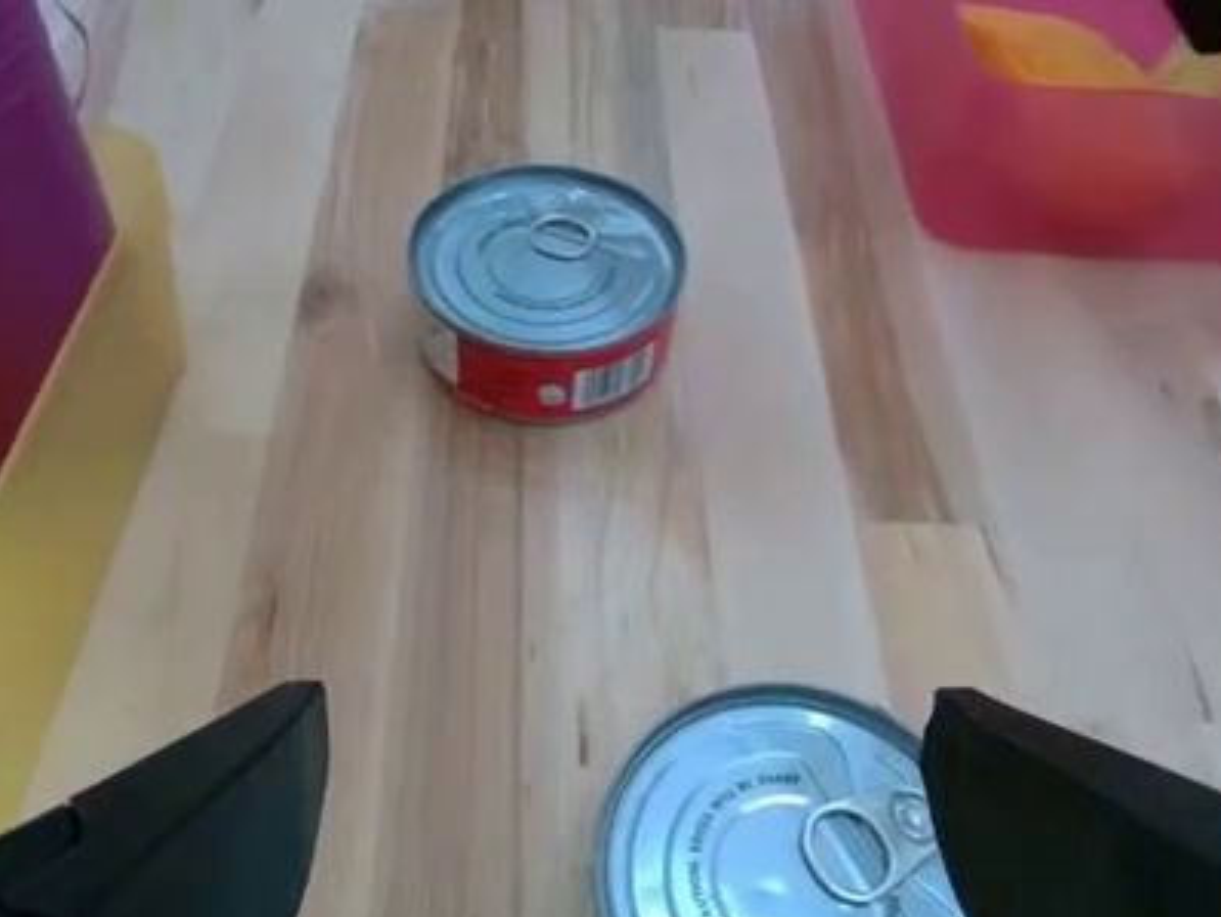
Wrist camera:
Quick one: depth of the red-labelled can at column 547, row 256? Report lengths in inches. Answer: 12.2 in
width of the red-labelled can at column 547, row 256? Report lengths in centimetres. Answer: 7.7 cm
